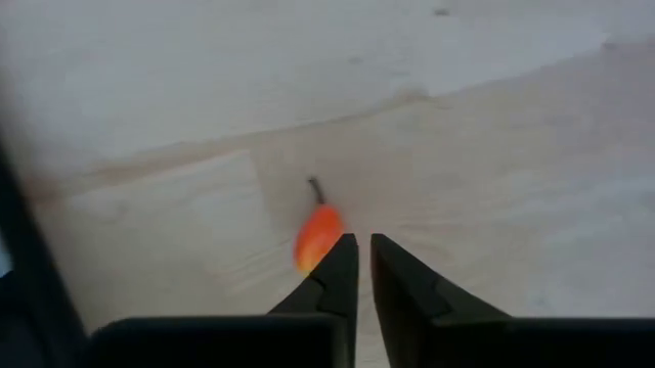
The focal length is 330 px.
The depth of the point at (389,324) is three inches.
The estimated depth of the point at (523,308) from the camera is seven inches.
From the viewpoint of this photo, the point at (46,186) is six inches away.
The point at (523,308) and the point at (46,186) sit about ten inches from each other.
